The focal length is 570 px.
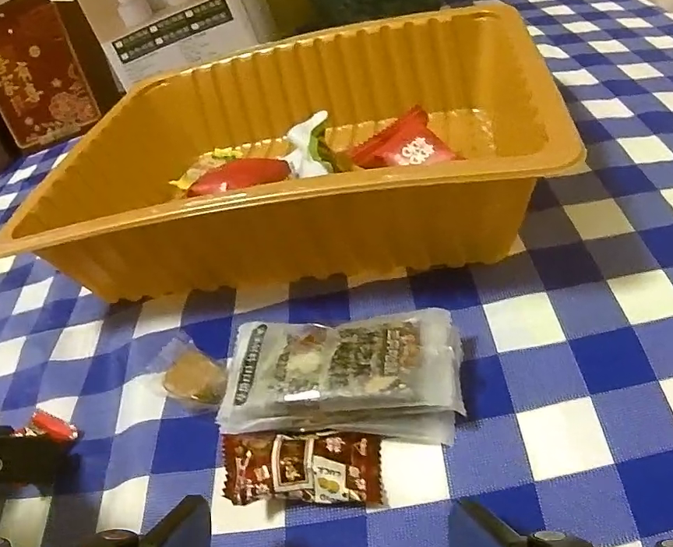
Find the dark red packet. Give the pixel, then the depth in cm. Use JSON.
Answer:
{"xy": [304, 467], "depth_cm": 18.0}

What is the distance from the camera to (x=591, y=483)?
0.531 ft

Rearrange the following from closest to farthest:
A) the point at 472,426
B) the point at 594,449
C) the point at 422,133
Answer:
the point at 594,449, the point at 472,426, the point at 422,133

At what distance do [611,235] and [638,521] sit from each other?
5.55 inches

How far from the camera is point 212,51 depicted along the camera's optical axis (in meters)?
0.488

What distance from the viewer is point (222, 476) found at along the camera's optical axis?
200mm

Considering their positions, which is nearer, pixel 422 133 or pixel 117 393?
pixel 117 393

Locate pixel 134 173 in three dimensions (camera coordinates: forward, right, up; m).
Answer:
(0.364, -0.131, 0.069)

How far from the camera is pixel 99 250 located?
0.853 feet

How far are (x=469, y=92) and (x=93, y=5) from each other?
0.333 metres

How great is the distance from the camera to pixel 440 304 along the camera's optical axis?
0.791 feet

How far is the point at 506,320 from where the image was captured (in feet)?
0.736

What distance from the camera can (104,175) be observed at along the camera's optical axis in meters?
0.340

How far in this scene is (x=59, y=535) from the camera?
0.646 feet

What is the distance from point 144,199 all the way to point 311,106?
12.8 cm

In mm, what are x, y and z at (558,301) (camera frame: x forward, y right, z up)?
(225, 90, -10)

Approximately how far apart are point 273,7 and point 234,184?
0.376 meters

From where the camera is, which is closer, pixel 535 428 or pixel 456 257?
pixel 535 428

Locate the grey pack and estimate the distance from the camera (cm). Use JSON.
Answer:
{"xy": [338, 375], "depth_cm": 19.6}
